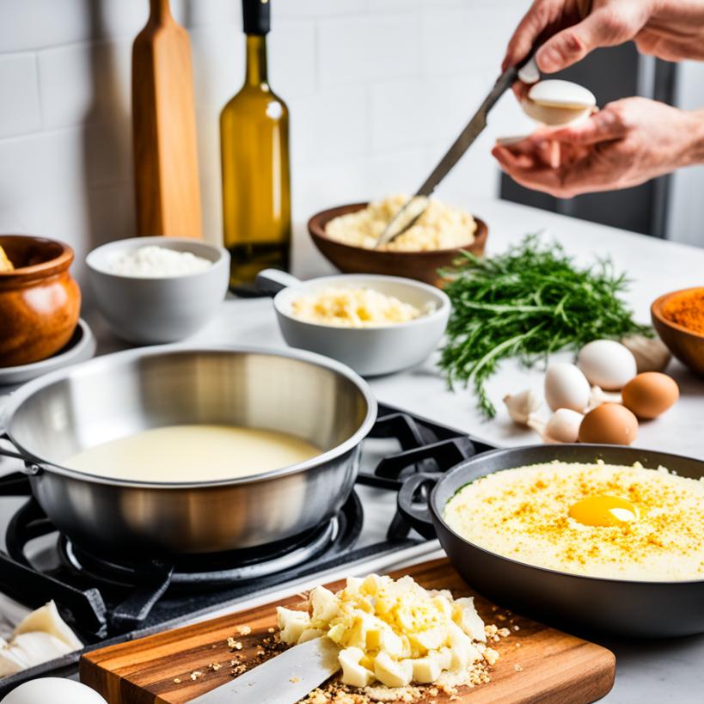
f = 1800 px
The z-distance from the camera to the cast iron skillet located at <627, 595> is 131 centimeters.
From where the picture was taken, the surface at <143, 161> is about 202 centimeters away.
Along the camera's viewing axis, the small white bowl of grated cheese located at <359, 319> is 186 centimeters out.
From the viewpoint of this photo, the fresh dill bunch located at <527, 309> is 196 centimeters away.
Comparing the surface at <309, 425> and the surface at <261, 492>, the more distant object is the surface at <309, 425>.
